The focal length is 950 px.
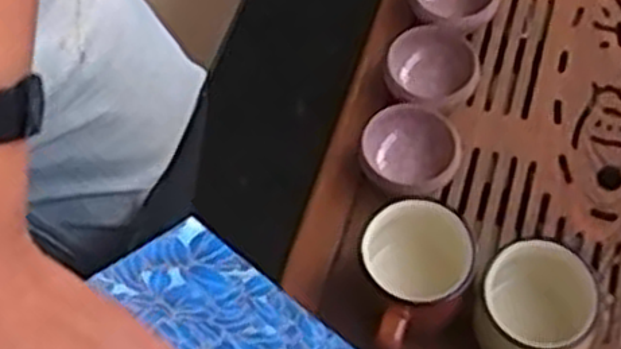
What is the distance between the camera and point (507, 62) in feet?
2.266

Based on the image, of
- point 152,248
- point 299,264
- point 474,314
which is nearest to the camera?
point 152,248

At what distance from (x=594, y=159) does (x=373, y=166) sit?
0.159m

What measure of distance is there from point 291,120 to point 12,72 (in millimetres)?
348

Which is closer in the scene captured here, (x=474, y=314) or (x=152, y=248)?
(x=152, y=248)

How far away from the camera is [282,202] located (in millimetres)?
655

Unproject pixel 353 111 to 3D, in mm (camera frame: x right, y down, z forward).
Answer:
(31, -45, 665)

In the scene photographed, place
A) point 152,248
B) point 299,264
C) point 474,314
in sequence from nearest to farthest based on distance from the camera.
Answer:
point 152,248 → point 474,314 → point 299,264

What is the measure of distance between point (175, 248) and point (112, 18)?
0.161m

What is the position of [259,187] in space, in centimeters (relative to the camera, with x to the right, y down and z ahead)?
(-3.4, 0.9, 65.8)

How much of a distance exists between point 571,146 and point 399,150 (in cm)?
12.6

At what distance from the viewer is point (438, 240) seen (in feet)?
1.916

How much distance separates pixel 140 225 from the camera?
669 mm

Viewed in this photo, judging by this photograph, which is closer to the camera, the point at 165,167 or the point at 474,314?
the point at 474,314

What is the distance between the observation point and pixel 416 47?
26.72 inches

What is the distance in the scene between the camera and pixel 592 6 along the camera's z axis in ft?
2.343

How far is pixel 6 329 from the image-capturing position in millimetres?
360

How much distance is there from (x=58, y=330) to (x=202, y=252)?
14.6 cm

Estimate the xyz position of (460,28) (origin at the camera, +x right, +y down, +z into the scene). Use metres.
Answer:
(0.109, -0.106, 0.677)

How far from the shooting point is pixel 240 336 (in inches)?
19.04

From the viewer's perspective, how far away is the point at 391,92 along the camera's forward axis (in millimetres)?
656

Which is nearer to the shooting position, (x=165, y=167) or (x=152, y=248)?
(x=152, y=248)

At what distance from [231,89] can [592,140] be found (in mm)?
266
